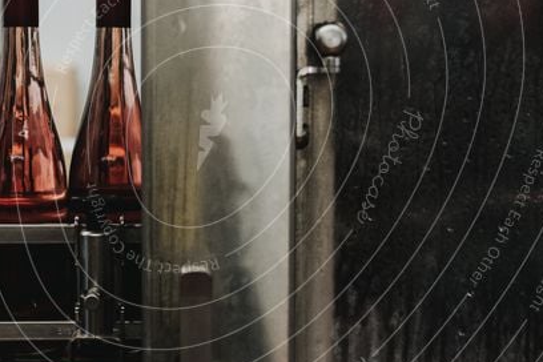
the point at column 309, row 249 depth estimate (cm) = 110.6
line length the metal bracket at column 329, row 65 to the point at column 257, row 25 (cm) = 6.3
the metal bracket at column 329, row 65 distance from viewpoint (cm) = 108.9
